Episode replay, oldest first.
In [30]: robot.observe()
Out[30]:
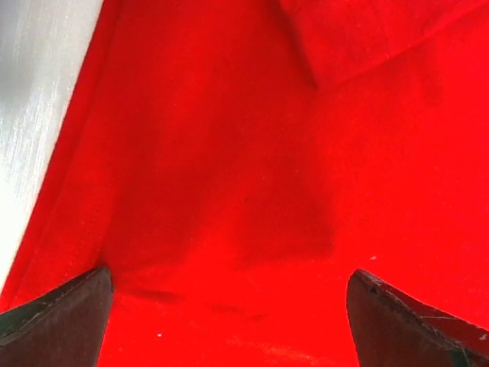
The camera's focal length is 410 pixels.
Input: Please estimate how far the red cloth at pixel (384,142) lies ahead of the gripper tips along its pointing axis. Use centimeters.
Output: About 3.1 centimetres along the axis.
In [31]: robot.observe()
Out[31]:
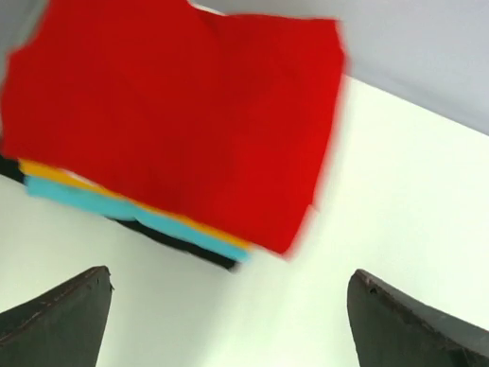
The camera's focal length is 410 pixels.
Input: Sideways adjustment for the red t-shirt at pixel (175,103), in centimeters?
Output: Around 4.1 centimetres left.
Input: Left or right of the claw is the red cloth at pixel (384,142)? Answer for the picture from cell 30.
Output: Right, as far as I can tell.
